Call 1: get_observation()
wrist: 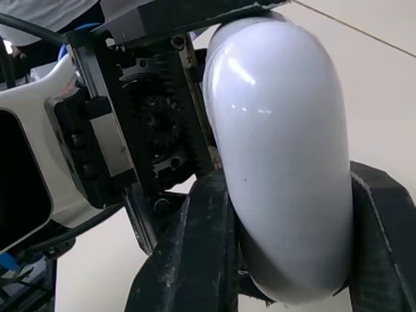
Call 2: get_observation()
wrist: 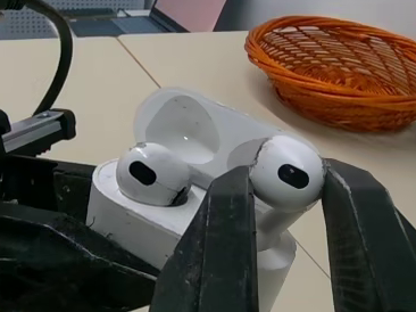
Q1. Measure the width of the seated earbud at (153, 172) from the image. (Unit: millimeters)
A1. 19 mm wide.

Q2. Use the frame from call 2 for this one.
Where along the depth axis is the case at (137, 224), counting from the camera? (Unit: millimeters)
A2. Around 111 mm.

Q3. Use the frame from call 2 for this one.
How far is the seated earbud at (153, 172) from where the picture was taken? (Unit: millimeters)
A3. The depth is 115 mm.

